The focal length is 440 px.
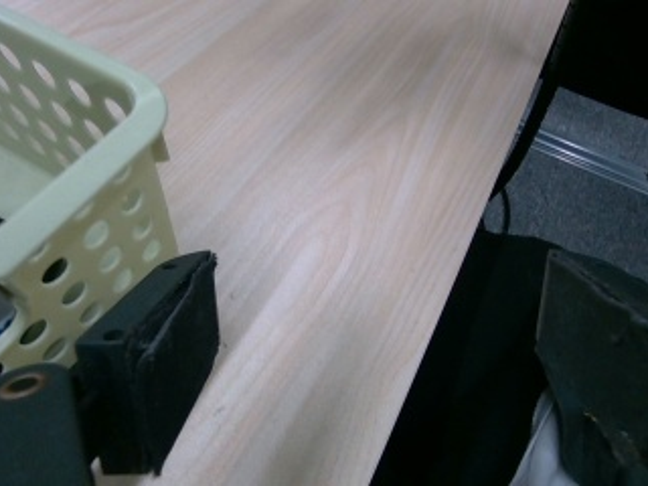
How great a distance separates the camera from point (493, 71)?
11.29 inches

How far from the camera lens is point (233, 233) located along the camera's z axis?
7.92 inches

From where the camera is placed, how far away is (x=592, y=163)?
1269 millimetres

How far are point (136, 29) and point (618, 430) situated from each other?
0.309m

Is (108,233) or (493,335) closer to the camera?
(108,233)

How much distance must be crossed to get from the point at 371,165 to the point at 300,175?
0.126 ft

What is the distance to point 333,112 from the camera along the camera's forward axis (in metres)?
0.251

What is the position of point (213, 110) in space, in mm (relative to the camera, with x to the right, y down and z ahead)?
(-60, -72, 243)

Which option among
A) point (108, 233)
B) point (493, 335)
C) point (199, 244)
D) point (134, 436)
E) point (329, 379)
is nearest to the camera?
point (134, 436)

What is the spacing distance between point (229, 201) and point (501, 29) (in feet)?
0.807

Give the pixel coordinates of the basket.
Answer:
[67, 169]

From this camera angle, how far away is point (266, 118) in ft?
0.799

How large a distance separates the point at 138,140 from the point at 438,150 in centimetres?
17.1

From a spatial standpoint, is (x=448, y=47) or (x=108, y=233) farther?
(x=448, y=47)

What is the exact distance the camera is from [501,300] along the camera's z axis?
302 millimetres

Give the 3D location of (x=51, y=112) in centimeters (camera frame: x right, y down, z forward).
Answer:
(-9.8, -4.7, 16.2)

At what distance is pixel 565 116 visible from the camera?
137.2cm

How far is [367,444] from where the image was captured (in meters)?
0.158
